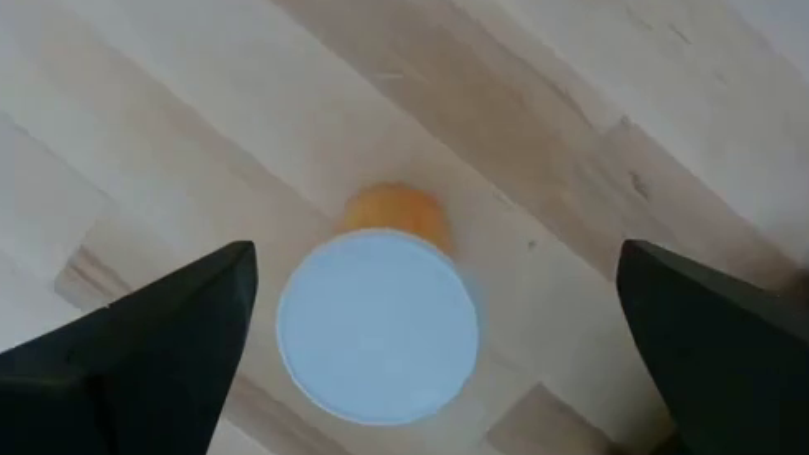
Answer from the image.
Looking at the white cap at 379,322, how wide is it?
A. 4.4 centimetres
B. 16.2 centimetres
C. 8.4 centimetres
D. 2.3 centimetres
A.
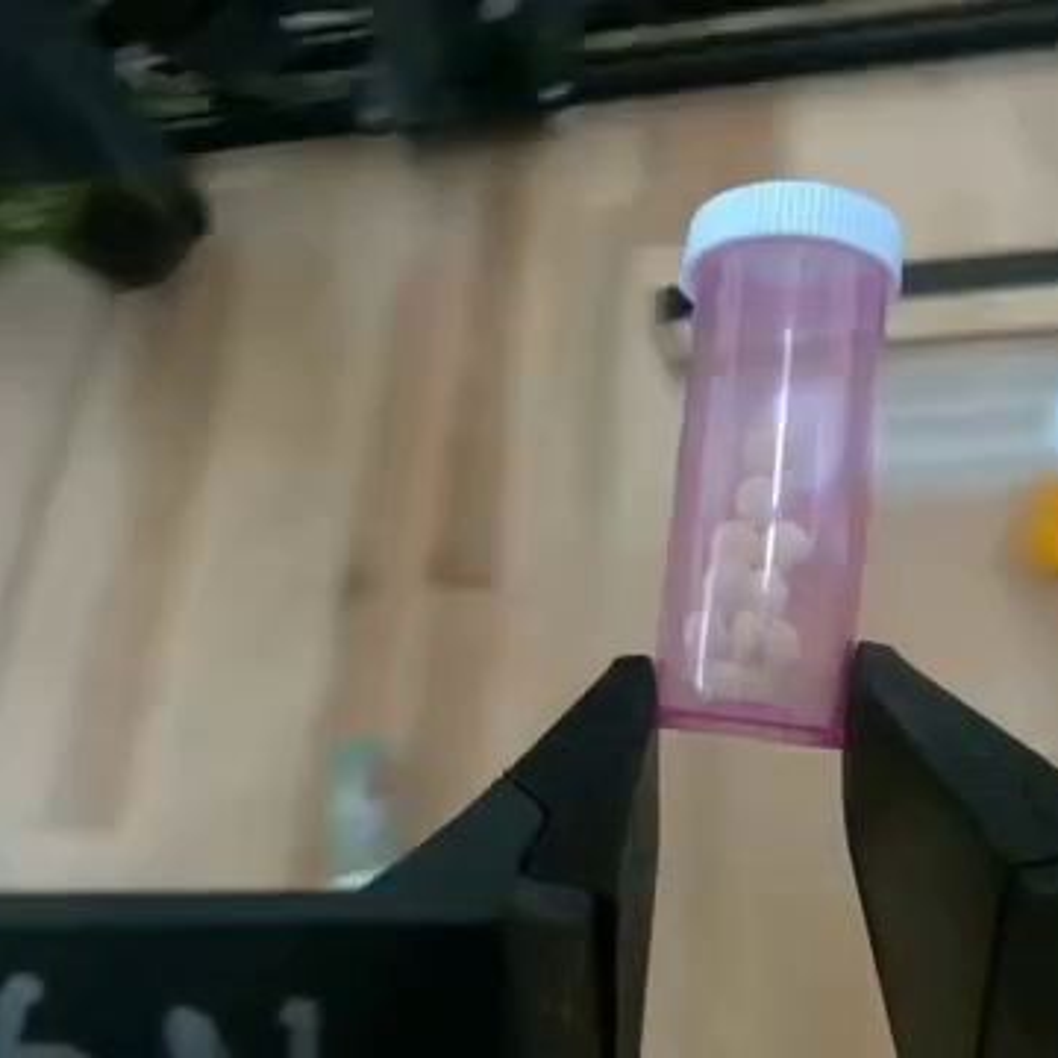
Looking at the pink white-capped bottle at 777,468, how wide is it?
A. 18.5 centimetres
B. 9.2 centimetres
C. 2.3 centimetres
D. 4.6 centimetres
C.
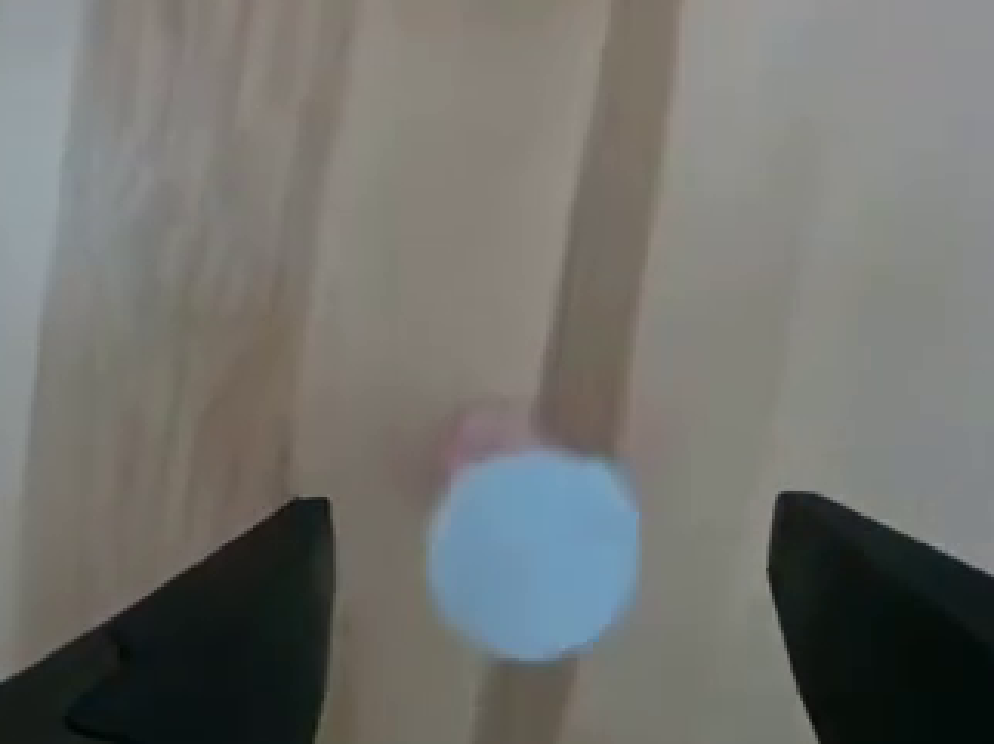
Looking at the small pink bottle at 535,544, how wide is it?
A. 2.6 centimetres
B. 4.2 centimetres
A.
